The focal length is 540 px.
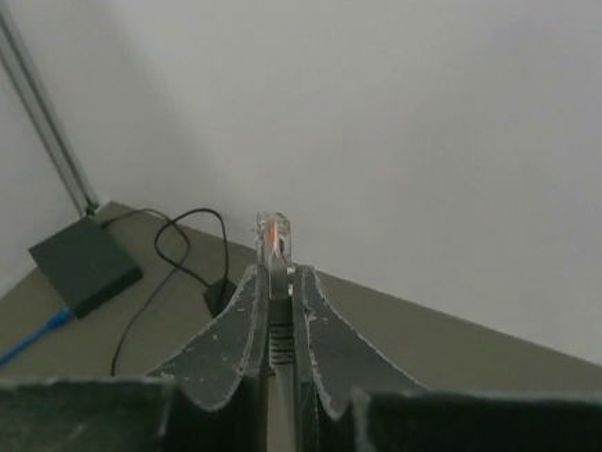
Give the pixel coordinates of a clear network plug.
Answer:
(276, 231)

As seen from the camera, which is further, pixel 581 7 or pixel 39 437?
pixel 581 7

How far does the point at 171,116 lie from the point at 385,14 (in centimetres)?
32.9

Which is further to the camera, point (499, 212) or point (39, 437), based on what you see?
point (499, 212)

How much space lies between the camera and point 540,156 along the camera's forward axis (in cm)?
46.2

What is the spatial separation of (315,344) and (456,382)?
21.56 inches

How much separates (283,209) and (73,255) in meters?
0.322

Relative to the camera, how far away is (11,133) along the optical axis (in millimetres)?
774

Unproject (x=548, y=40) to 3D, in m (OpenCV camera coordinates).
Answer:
(0.185, -0.138, 0.396)

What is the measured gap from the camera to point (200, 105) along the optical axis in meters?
0.632

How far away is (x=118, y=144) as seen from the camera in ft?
2.544

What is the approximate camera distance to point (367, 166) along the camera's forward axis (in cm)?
56.7

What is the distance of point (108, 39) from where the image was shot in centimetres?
63.6

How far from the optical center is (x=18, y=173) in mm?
803

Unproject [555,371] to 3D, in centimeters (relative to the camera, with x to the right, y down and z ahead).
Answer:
(27.6, 15.7, 58.9)

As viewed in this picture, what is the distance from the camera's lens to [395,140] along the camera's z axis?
1.727 feet

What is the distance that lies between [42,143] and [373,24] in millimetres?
587

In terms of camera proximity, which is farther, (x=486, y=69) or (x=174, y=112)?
(x=174, y=112)
